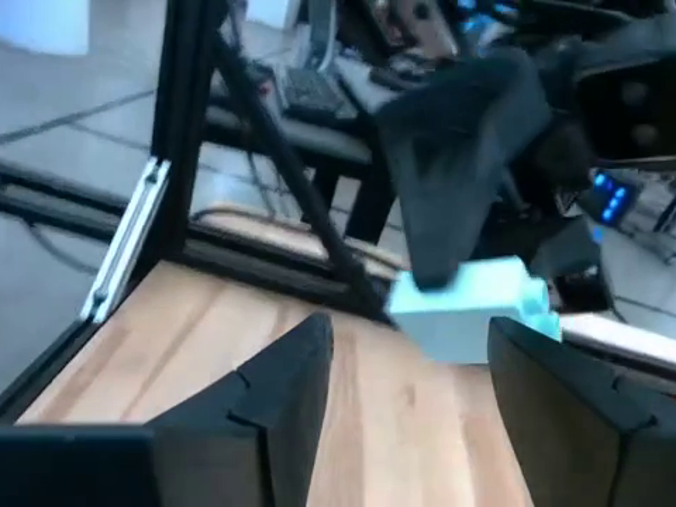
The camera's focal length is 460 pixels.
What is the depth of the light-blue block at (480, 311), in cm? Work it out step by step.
Physical size: about 4.2 cm
Edge pixels: (398, 324), (548, 301)
Size in pixels = sqrt((548 - 398)^2 + (324 - 301)^2) = 152 px
Distance = focal length * physical size / size in pixels = 460 * 4.2 / 152 = 12.7 cm
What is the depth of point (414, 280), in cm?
13.0
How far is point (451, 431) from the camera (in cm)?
40.0
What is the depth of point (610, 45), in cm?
16.8
